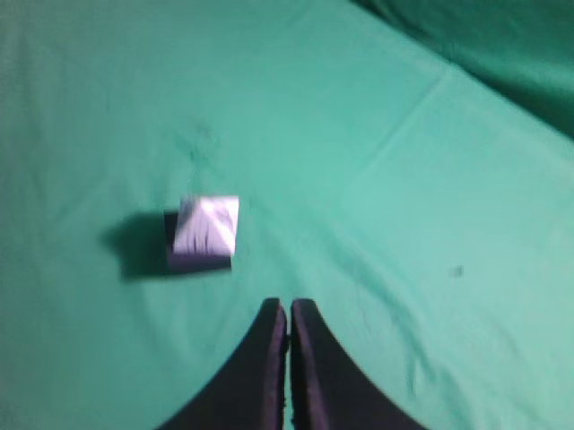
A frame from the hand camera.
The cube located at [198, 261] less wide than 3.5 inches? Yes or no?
yes
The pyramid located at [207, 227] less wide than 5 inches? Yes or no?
yes
